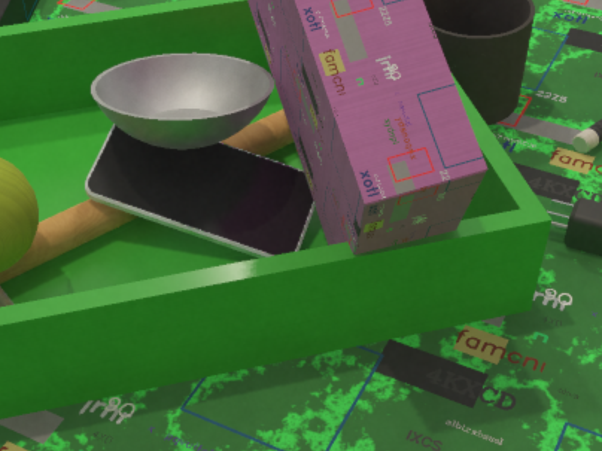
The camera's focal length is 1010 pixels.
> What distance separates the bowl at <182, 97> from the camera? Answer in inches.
Maybe 27.6 inches.
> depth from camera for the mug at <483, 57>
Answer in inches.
That's 28.7 inches.
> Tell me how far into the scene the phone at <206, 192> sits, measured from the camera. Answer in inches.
26.1 inches.
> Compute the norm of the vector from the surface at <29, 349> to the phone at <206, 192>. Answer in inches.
approx 7.0 inches
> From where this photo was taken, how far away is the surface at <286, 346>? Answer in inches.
Around 23.2 inches.
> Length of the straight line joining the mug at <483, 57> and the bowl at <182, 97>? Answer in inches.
They're about 8.5 inches apart.
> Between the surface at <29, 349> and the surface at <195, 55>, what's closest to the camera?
The surface at <29, 349> is closer.
